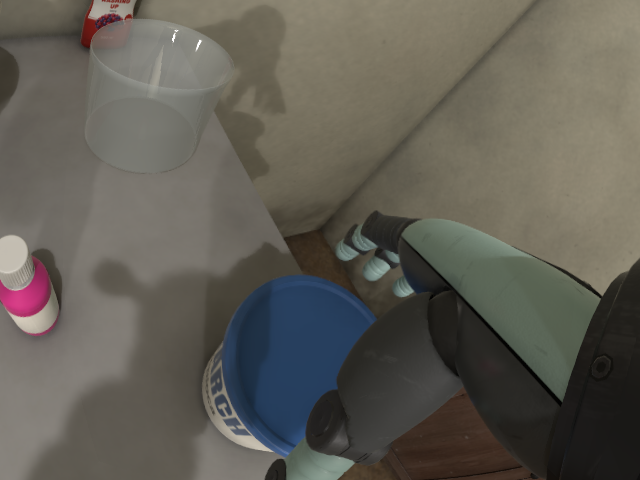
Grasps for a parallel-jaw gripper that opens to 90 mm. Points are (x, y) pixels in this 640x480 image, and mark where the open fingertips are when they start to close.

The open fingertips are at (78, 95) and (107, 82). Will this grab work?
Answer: Yes

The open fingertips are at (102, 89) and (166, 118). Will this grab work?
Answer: No

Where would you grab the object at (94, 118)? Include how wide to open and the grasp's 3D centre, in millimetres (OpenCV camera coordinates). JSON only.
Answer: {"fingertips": [[80, 108], [117, 87]], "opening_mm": 49, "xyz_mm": [-191, -124, 220]}

